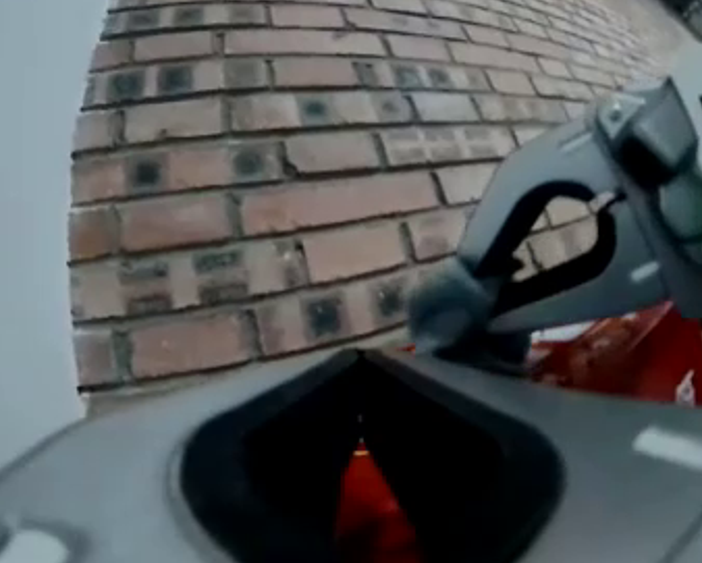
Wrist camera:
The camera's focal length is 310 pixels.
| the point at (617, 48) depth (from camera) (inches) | 26.0 |
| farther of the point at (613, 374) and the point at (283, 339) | point at (283, 339) |
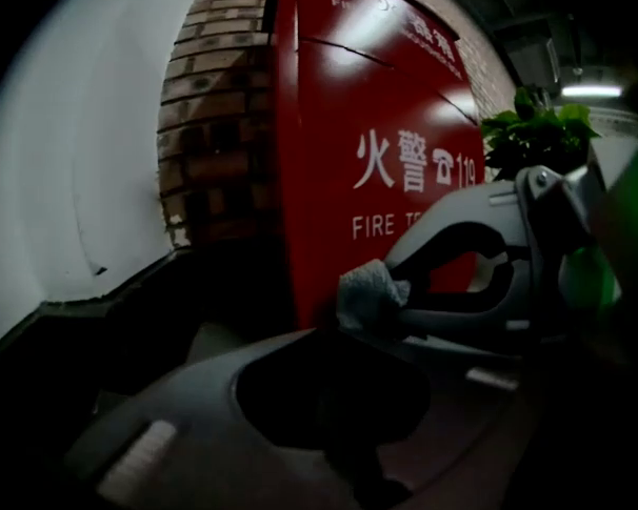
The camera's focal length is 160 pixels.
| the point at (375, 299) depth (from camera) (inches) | 3.8 |
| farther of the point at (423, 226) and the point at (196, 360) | point at (196, 360) |
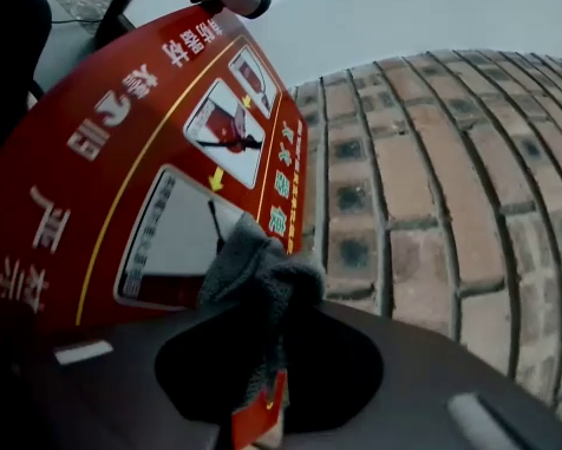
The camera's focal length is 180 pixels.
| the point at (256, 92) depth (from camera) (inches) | 5.3 |
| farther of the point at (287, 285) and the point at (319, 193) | point at (319, 193) |
